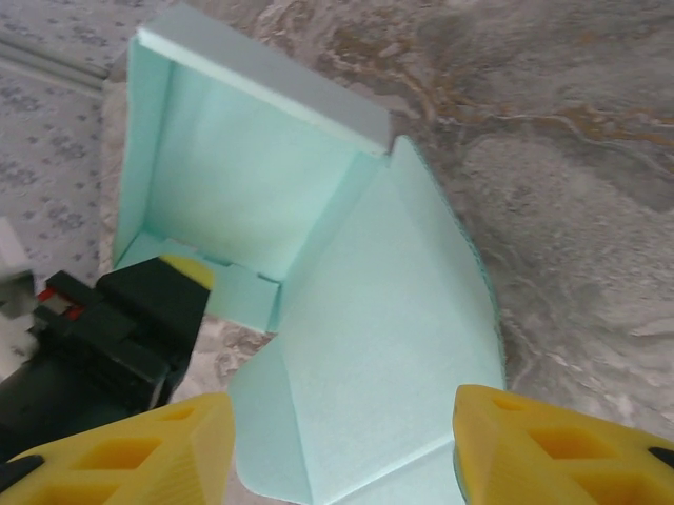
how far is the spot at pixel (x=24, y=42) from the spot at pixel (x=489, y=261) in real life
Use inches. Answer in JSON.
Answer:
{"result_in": 28.4}
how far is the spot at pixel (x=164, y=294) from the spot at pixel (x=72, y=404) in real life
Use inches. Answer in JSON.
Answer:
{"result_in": 2.6}
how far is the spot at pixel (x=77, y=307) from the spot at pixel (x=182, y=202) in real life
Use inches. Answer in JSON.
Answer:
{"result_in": 3.4}
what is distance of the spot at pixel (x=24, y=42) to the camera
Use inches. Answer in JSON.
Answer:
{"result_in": 23.4}
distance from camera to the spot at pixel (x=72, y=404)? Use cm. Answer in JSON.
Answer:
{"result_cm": 16.8}
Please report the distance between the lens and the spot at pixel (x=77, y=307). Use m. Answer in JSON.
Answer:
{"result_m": 0.178}
